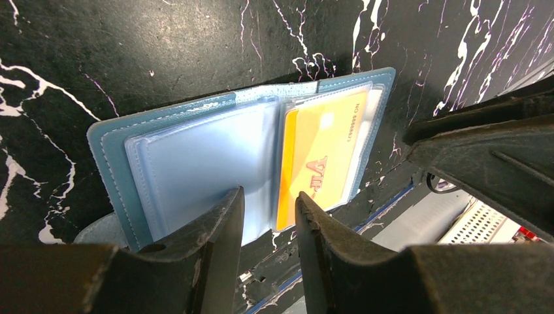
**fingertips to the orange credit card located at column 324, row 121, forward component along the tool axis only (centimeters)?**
3.6

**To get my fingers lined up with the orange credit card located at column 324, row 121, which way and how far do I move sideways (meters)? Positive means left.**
-0.032

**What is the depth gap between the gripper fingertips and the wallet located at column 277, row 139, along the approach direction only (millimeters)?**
22

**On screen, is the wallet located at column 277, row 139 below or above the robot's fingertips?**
Above

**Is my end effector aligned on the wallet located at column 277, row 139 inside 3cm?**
Yes

